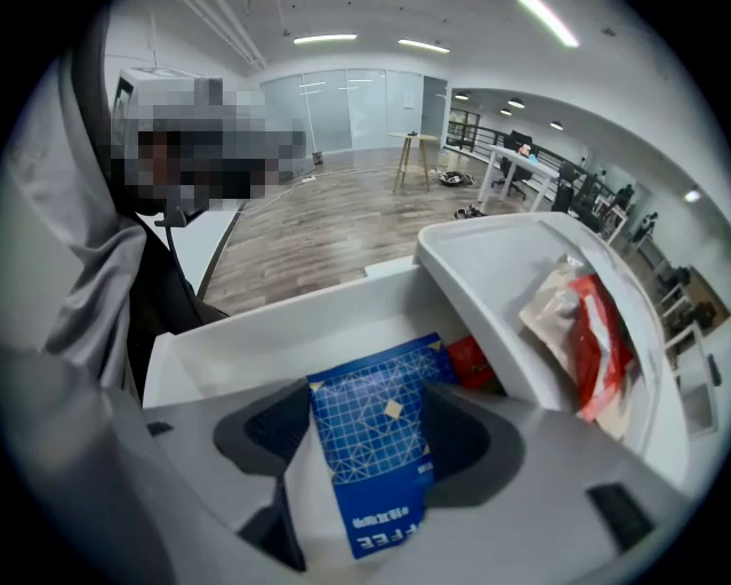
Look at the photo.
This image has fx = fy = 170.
What distance separates the spot at pixel (244, 250) from the camera?
A. 1.48m
B. 2.49m
C. 0.88m
A
Which is closer to the camera if you compare the spot at pixel (441, 165) and the spot at pixel (430, 153)?
A. the spot at pixel (441, 165)
B. the spot at pixel (430, 153)
A
If you measured from the camera, how much farther would the spot at pixel (366, 187) be than the spot at pixel (323, 210)?
A. 0.16m
B. 1.63m
C. 0.35m
D. 0.76m
C
checking depth order, the spot at pixel (376, 201) or the spot at pixel (296, 177) nearer the camera?
A. the spot at pixel (296, 177)
B. the spot at pixel (376, 201)
B
Distance, the spot at pixel (430, 153) to the spot at pixel (441, 165)?
A. 1.00m
B. 1.99m
C. 0.71m
D. 1.41m
A
